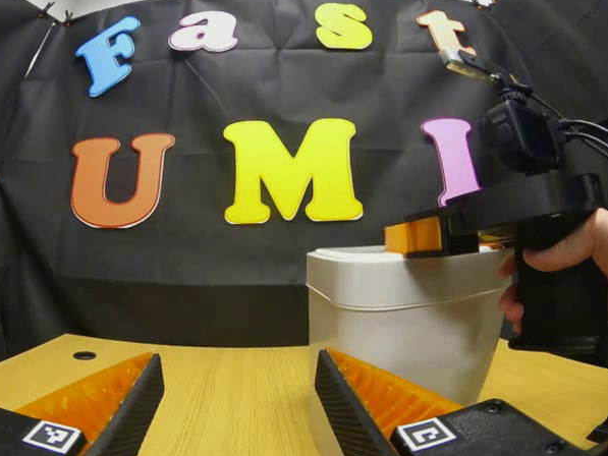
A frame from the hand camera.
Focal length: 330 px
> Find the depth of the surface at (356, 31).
86.1 cm
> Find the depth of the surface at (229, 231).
75.5 cm
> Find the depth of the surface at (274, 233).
77.2 cm
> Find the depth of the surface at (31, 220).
61.6 cm
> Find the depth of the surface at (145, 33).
76.0 cm
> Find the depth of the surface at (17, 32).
51.3 cm
